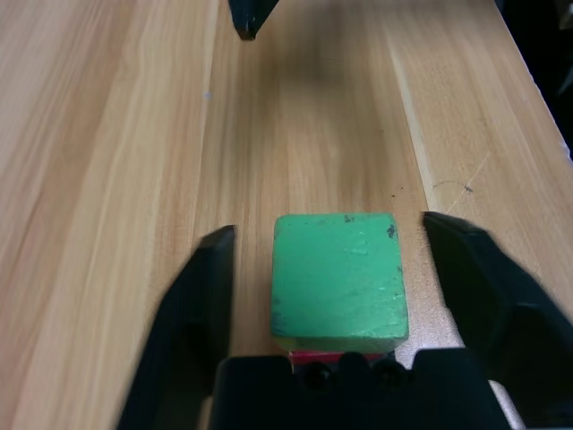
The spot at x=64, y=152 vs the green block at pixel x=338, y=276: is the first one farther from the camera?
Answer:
Yes.
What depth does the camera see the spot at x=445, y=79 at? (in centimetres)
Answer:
Roughly 25.0 centimetres.
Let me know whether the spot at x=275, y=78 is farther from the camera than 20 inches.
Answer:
No.
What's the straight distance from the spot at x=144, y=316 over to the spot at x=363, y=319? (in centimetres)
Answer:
Roughly 12.4 centimetres.
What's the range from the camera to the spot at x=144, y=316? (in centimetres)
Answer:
Roughly 18.3 centimetres.
